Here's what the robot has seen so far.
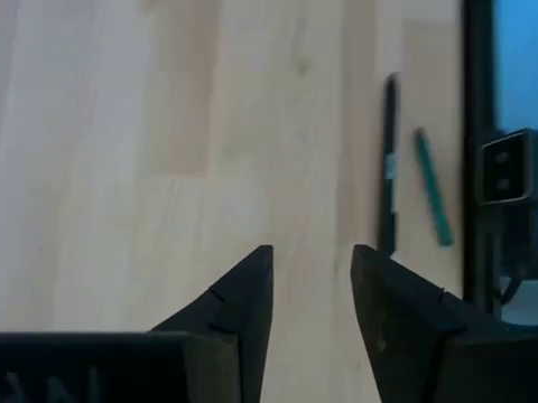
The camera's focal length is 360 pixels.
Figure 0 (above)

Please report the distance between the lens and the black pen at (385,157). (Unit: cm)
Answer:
I'd say 26.4 centimetres.
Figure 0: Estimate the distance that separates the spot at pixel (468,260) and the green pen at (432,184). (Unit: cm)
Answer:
6.3 centimetres
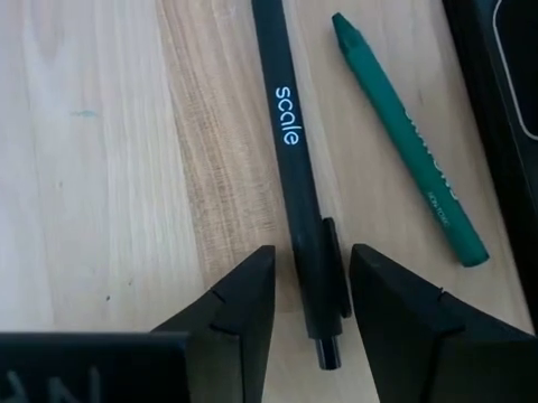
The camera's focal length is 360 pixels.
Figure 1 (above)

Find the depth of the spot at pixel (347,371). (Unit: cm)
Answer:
Looks like 10.7 centimetres.
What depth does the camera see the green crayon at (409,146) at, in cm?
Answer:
I'd estimate 11.0 centimetres.
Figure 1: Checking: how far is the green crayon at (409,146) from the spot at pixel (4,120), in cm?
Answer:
Just about 13.2 centimetres.
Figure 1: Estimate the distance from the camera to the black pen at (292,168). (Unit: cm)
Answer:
It's 10.9 centimetres away.
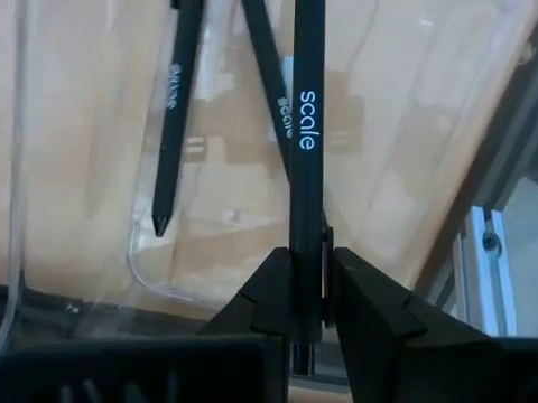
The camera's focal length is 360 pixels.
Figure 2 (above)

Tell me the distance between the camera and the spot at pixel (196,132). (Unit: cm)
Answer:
Estimated at 17.7 centimetres.
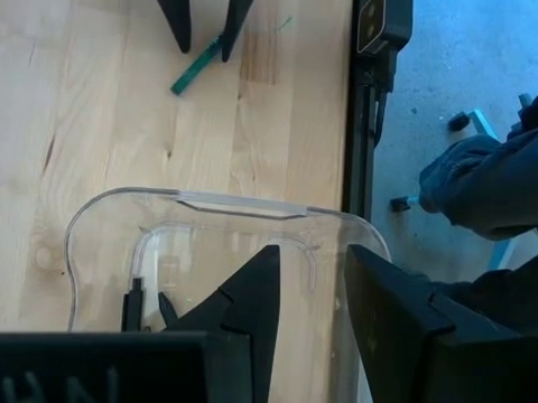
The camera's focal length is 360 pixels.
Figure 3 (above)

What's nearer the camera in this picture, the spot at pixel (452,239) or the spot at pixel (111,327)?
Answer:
The spot at pixel (111,327), I think.
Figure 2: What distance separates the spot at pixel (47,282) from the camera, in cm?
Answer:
20.1 centimetres, roughly.
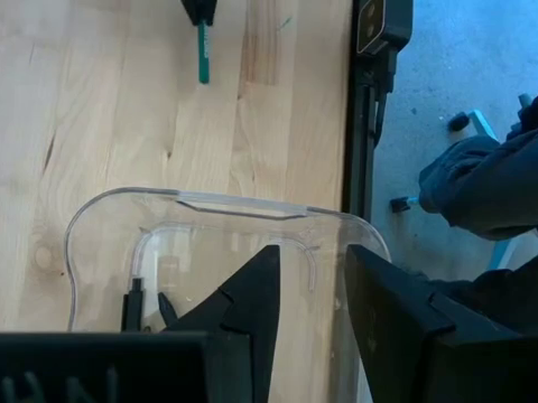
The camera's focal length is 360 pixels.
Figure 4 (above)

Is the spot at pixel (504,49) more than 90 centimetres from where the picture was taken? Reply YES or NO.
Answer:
YES
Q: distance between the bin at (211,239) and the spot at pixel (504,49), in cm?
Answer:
Looks like 150.2 centimetres.
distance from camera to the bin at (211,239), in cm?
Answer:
Somewhere near 29.2 centimetres.
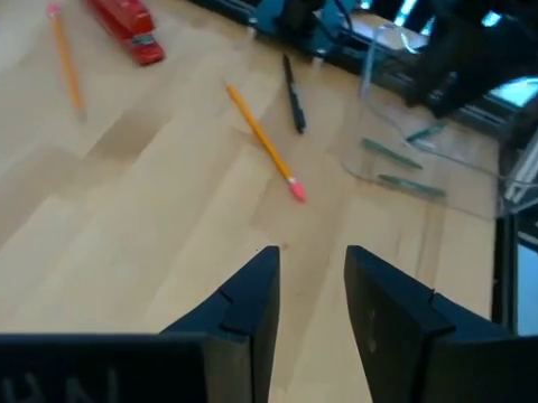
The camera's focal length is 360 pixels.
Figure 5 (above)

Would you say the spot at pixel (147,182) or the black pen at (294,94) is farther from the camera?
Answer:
The black pen at (294,94) is further.
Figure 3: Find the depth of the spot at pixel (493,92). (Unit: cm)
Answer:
I'd say 128.1 centimetres.
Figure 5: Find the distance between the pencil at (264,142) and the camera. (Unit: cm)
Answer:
It's 43.9 centimetres away.
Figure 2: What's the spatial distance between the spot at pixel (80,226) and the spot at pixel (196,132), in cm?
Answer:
The distance is about 8.0 centimetres.
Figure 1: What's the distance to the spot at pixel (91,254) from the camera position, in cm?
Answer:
11.5 centimetres from the camera.
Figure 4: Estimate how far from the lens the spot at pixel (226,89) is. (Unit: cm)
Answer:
Estimated at 31.0 centimetres.
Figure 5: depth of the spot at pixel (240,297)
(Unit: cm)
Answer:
Close to 7.2 centimetres.
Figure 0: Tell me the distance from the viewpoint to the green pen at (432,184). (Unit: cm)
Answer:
About 26.4 centimetres from the camera.
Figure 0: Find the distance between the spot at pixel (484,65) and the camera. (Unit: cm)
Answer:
28.1 centimetres, roughly.
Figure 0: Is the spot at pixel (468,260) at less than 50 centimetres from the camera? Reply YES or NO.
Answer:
YES
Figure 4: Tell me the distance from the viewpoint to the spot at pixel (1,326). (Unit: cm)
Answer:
Its depth is about 26.0 centimetres.
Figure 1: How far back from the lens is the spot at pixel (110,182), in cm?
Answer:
It's 11.8 centimetres away.
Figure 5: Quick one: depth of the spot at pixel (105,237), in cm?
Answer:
Its depth is about 34.8 centimetres.
